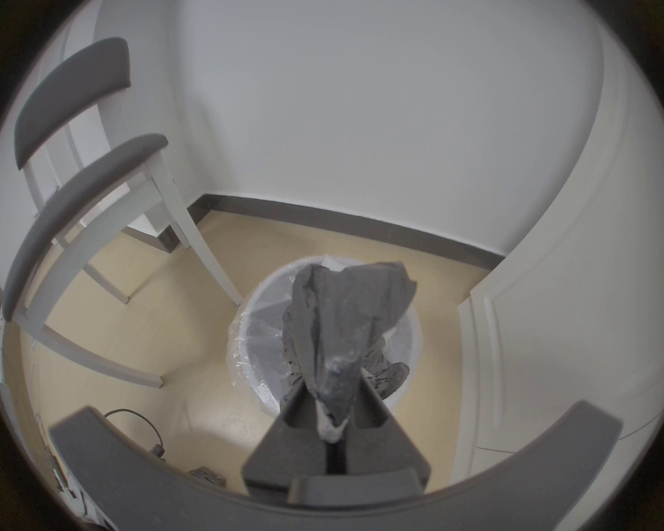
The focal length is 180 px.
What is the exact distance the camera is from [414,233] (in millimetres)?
579

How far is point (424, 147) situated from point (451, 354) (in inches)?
21.66

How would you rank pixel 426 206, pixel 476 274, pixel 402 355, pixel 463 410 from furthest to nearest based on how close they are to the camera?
pixel 476 274, pixel 426 206, pixel 463 410, pixel 402 355

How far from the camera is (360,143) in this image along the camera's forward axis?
409 mm

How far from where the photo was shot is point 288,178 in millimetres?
546

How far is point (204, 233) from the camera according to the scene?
2.106 feet

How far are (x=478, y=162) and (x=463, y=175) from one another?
5.5cm

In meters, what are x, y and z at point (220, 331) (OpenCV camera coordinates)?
(-0.305, 0.177, 0.421)

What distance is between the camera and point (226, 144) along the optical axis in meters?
0.479

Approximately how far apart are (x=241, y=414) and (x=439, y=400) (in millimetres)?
473

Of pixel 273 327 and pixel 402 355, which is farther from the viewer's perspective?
pixel 273 327

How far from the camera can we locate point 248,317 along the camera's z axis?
0.215 meters

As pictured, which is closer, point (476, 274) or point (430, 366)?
point (430, 366)

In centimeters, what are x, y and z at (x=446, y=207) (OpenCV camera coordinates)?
(34.9, -17.8, 47.6)

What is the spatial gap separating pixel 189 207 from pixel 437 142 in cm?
90.6

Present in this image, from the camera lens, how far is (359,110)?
1.135 ft

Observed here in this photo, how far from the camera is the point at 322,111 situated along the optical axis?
1.193ft

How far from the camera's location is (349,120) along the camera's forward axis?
37.1cm

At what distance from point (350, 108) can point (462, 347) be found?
69.5cm

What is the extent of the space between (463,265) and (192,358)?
947 mm

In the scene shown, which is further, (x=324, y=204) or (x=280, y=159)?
(x=324, y=204)

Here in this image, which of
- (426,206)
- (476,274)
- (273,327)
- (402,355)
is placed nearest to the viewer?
(402,355)

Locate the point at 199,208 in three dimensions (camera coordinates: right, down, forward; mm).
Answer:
(-593, -258, 663)
